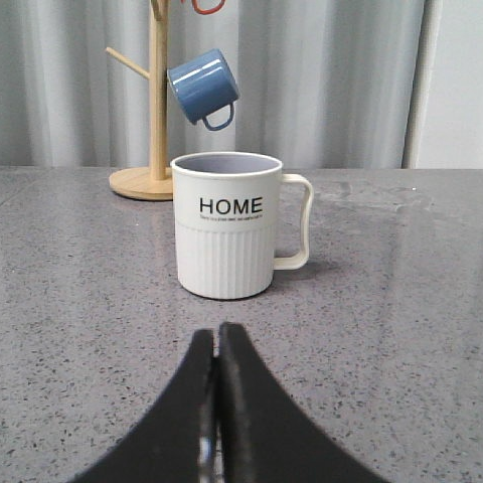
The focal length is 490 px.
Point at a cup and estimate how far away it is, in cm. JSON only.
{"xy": [226, 191], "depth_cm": 33.1}
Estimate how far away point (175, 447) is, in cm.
6.8
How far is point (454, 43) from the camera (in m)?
0.723
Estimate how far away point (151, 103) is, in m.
0.611
